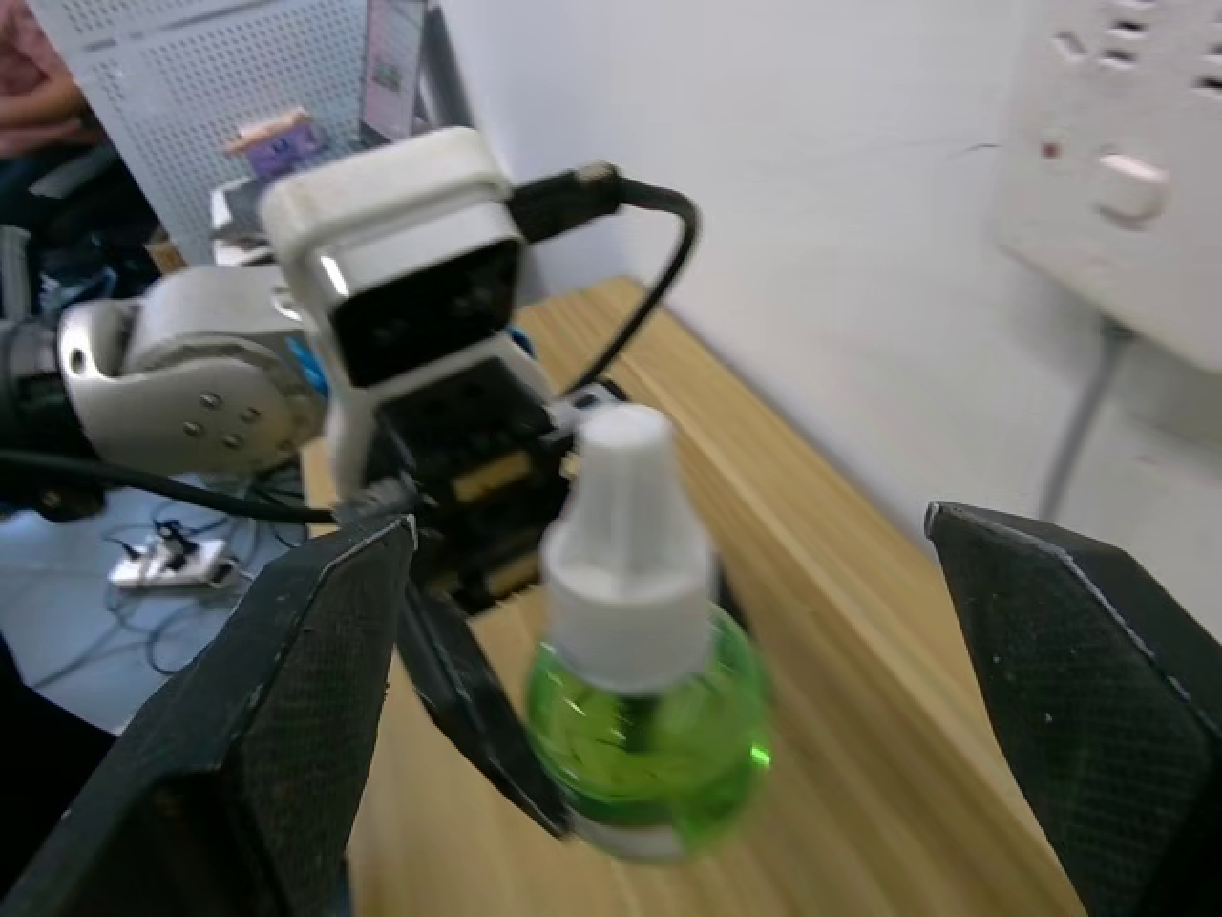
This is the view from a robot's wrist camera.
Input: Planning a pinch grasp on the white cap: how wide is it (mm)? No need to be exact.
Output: approximately 25 mm
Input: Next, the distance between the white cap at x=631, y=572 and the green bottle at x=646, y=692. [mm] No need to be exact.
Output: approximately 25 mm
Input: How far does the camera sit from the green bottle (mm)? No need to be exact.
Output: approximately 115 mm
